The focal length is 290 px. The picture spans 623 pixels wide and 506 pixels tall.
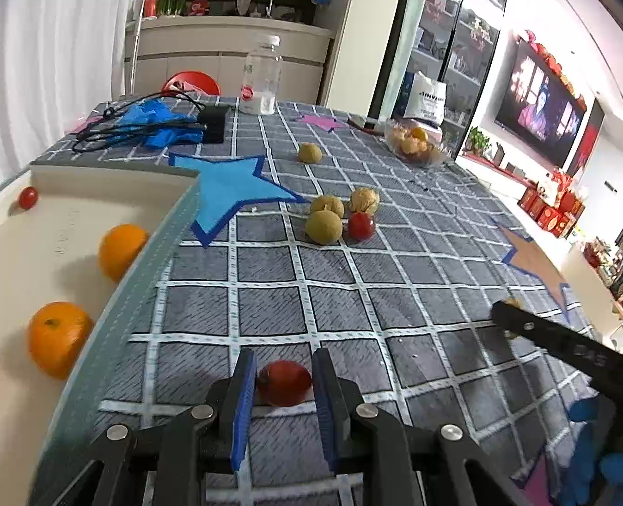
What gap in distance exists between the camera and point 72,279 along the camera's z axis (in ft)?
0.431

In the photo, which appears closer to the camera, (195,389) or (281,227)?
(195,389)

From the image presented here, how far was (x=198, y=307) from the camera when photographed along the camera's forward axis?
5.79 inches

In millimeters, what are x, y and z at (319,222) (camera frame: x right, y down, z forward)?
(6, -22, 205)

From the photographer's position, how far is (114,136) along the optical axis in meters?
0.282

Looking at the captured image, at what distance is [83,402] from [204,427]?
6.4 cm

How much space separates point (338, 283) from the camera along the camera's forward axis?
0.190 meters

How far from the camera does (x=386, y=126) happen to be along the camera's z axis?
469 mm

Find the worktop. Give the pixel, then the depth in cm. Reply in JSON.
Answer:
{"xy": [290, 295], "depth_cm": 17.0}

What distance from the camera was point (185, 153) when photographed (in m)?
0.294

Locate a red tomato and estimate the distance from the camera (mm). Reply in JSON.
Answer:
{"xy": [284, 382], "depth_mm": 102}

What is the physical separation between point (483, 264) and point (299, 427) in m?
0.251

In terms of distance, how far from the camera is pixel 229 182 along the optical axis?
25.9 centimetres

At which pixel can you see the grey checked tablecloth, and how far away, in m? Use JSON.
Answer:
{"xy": [336, 295], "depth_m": 0.179}

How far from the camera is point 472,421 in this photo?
0.128 meters

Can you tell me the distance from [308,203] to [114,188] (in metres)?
0.173

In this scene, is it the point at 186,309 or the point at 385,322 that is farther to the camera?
the point at 385,322

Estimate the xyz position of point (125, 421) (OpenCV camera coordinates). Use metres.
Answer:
(-0.081, 0.073, 0.089)

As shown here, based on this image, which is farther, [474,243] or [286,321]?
[474,243]

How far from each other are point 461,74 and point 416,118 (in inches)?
29.46
